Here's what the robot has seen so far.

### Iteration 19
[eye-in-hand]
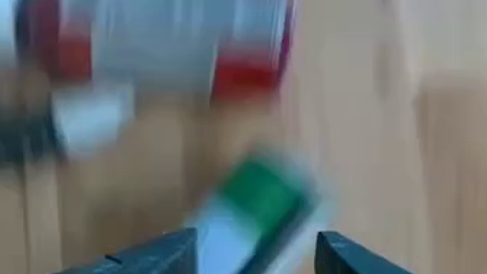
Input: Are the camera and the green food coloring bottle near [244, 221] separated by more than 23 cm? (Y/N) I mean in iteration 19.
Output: N

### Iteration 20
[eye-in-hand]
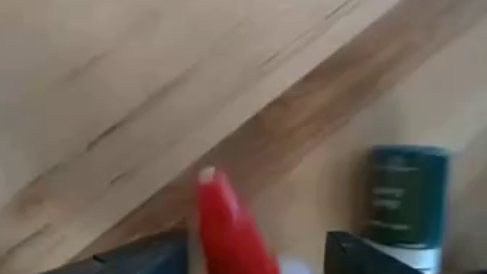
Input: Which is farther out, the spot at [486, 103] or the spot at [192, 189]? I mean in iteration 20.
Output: spot at [486, 103]

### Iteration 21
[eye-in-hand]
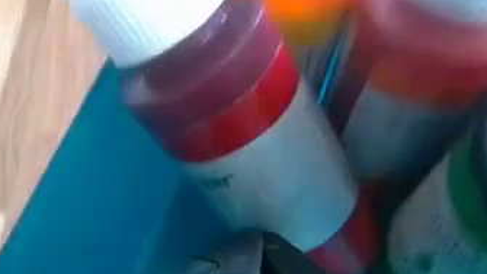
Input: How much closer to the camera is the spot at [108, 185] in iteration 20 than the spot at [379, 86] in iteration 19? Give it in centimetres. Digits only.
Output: 7.6
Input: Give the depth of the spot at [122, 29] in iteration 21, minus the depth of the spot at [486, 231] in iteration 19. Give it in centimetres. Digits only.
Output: -9.4
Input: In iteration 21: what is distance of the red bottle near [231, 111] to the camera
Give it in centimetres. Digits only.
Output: 9.0
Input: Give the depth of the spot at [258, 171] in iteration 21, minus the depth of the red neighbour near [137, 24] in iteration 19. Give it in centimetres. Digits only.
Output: -4.0
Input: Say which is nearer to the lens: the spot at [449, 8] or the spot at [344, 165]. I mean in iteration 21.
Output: spot at [449, 8]
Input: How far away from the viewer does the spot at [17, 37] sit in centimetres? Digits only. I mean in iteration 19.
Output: 14.6
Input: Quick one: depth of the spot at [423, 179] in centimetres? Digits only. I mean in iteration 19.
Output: 17.8
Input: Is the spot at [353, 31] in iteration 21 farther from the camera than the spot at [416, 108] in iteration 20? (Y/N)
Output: N
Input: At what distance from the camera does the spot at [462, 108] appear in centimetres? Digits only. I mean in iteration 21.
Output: 10.3
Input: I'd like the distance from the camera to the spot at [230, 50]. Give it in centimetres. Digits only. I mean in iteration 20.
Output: 11.5
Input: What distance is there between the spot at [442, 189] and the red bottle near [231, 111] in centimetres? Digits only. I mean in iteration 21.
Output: 4.7
